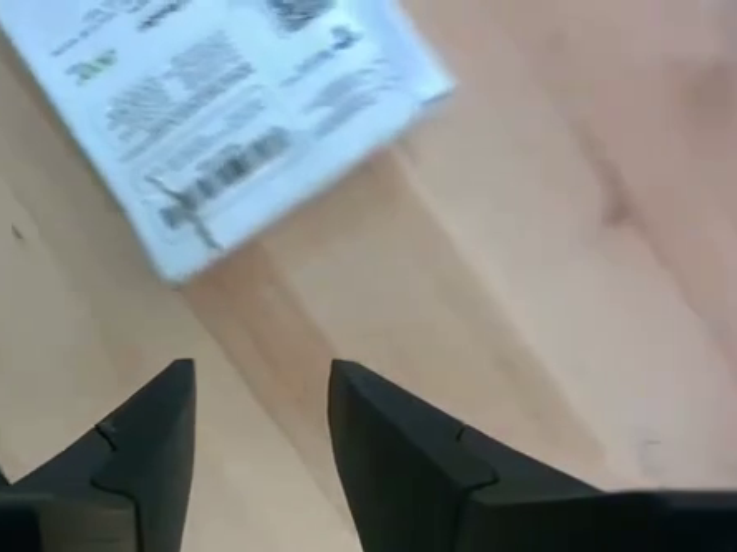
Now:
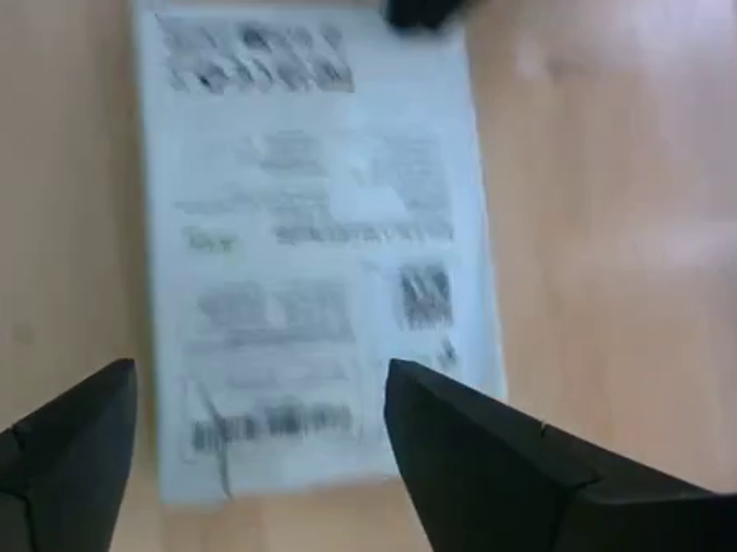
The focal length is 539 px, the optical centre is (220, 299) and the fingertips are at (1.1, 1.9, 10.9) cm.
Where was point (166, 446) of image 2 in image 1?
[148, 240]
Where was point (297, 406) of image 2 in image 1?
[235, 150]
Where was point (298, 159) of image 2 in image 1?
out of view
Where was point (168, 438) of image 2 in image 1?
[146, 233]
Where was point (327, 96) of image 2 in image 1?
out of view
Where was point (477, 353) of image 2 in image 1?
[373, 20]
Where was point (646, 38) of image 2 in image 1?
out of view
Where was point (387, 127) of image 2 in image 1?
out of view
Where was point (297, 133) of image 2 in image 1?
out of view
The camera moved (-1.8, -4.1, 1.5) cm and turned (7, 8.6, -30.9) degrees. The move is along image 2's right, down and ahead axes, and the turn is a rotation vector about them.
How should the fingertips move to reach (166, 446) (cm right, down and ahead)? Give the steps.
Match in image 1: (148, 240)
Lens distortion: small
With the camera's turn undone = (148, 240) rotated by (-7, -8.6, 30.9) degrees = (93, 252)
Shift in y = 252 - 446 = -194 px
Pixels from centre = 252 - 299 = -47 px
Depth = (focal length * move down - pixels from centre * move ahead) / shift = (539 * (-4.1) - (-47) * 1.5) / (-194) = (-2209.9 - (-70.5)) / (-194) = -2139.4 / (-194) = 11.0 cm
Right of the camera = (x - centre x) * depth / focal length = (166 - 220) * 11.0 / 539 = -1.1 cm
Down from the camera = (y - centre y) * depth / focal length = (446 - 299) * 11.0 / 539 = 3.0 cm
Offset = (right, down, depth) - fingertips = (-1.1, 3.0, 11.0) - (1.1, 1.9, 10.9) = (-2.2, 1.1, 0.1) cm
Between the fingers? maybe
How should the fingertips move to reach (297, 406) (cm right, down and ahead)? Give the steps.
Match in image 1: (235, 150)
Lens distortion: small
With the camera's turn undone = (235, 150) rotated by (-7, -8.6, 30.9) degrees = (214, 223)
Shift in y = 223 - 406 = -183 px
Pixels from centre = 223 - 299 = -76 px
Depth = (focal length * move down - pixels from centre * move ahead) / shift = (539 * (-4.1) - (-76) * 1.5) / (-183) = (-2209.9 - (-114)) / (-183) = -2095.9 / (-183) = 11.5 cm
Right of the camera = (x - centre x) * depth / focal length = (297 - 220) * 11.5 / 539 = 1.6 cm
Down from the camera = (y - centre y) * depth / focal length = (406 - 299) * 11.5 / 539 = 2.3 cm
Offset = (right, down, depth) - fingertips = (1.6, 2.3, 11.5) - (1.1, 1.9, 10.9) = (0.5, 0.4, 0.6) cm
Between the fingers? yes
